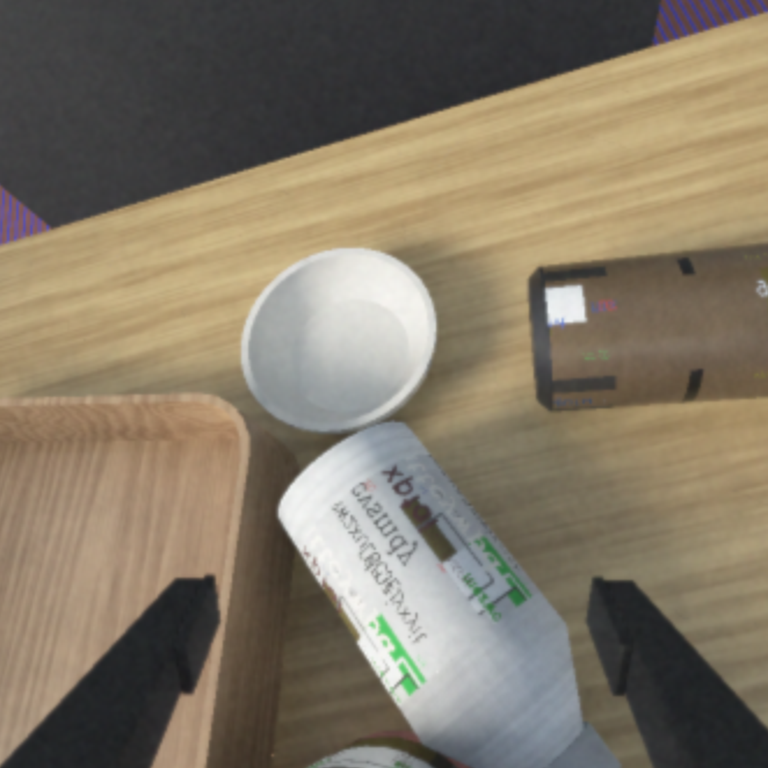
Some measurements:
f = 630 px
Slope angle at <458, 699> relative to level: 18 degrees
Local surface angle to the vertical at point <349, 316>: 90 degrees
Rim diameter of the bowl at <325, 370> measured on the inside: 7 centimeters
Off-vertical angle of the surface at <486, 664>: 83 degrees
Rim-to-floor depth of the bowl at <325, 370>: 2 centimeters
